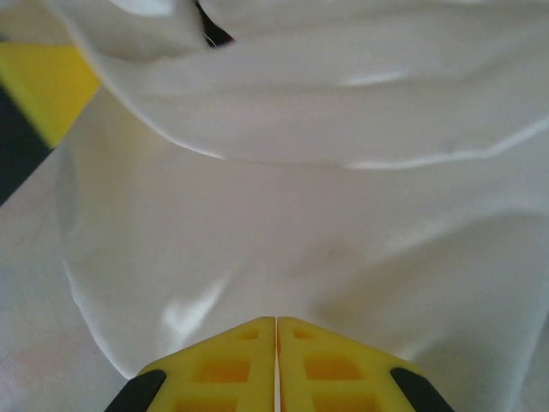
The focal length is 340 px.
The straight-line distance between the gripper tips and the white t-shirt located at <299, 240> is 2 inches.
